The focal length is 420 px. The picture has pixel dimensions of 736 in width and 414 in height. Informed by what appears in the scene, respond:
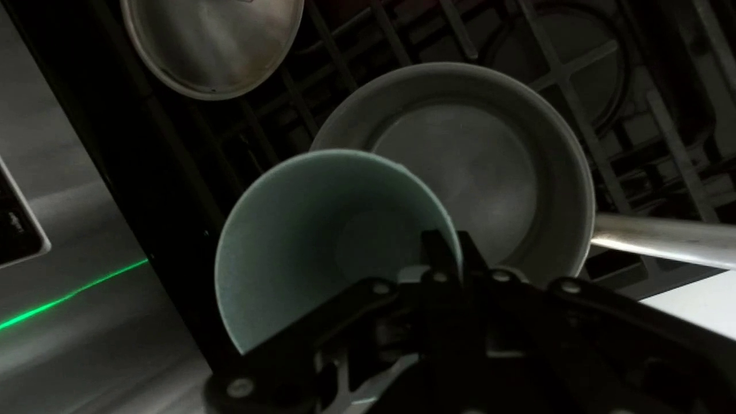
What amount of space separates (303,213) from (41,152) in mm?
355

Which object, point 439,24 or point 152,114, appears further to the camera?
point 152,114

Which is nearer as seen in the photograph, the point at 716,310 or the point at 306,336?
the point at 306,336

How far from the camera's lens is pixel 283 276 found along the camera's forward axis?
20.8 centimetres

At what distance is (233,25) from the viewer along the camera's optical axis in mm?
394

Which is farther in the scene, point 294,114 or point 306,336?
point 294,114

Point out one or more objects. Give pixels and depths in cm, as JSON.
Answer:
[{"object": "cup", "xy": [269, 253], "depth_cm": 19.8}, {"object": "pot", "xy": [566, 190], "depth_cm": 28.8}]

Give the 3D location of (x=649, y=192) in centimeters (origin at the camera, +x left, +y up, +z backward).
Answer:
(-24.2, 1.5, -36.6)

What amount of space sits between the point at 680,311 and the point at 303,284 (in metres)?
0.34

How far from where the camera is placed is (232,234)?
171 millimetres

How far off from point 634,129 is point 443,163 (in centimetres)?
16.8

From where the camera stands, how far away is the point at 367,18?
379 millimetres

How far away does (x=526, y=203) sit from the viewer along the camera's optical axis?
1.138ft

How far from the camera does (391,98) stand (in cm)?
30.3

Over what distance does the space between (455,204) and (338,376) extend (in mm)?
280

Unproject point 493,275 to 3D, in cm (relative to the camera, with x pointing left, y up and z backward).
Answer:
(-3.8, -2.0, -12.9)

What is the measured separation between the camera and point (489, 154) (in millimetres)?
352

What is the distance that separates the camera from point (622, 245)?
0.852 ft
